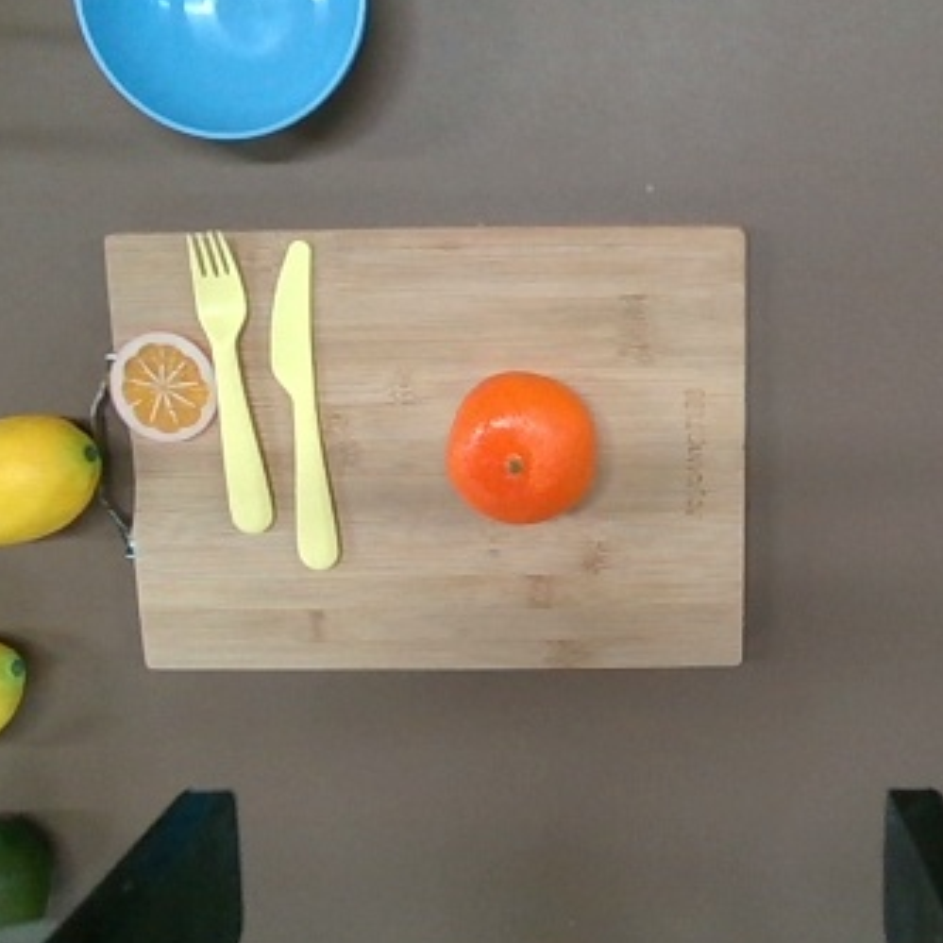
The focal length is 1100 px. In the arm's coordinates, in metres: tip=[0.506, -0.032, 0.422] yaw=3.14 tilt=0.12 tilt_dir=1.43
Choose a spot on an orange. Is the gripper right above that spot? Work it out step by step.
Orange: at (522, 431)
Where the gripper would land: (627, 355)
Offset right in the picture ~ -0.049 m
Offset up in the picture ~ -0.026 m
Picture right, in the arm's axes = (cos(yaw), sin(yaw)) = (cos(3.14), sin(3.14)) = (-1.000, 0.002)
Picture up, in the arm's axes = (-sin(yaw), cos(yaw)) = (-0.002, -1.000)
Move = offset right * picture right + offset up * picture up = -0.049 * (-1.000, 0.002) + (-0.026) * (-0.002, -1.000) = (0.049, 0.026) m
New position = tip + move = (0.506, -0.032) + (0.049, 0.026) = (0.555, -0.006) m
Distance to move = sqrt(0.049**2 + 0.026**2) = 0.055 m
Lined up (within 0.02 m)? 0.055 >= 0.02, so no
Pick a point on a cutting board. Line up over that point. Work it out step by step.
Cutting board: at (630, 315)
Where the gripper would land: (627, 355)
Offset right in the picture ~ 0.002 m
Offset up in the picture ~ 0.021 m
Picture right, in the arm's axes = (cos(yaw), sin(yaw)) = (cos(3.14), sin(3.14)) = (-1.000, 0.002)
Picture up, in the arm's axes = (-sin(yaw), cos(yaw)) = (-0.002, -1.000)
Move = offset right * picture right + offset up * picture up = 0.002 * (-1.000, 0.002) + 0.021 * (-0.002, -1.000) = (-0.002, -0.021) m
New position = tip + move = (0.506, -0.032) + (-0.002, -0.021) = (0.504, -0.053) m
Distance to move = sqrt((-0.002)**2 + (-0.021)**2) = 0.021 m
Lined up before moving (within 0.02 m)? 0.021 >= 0.02, so no
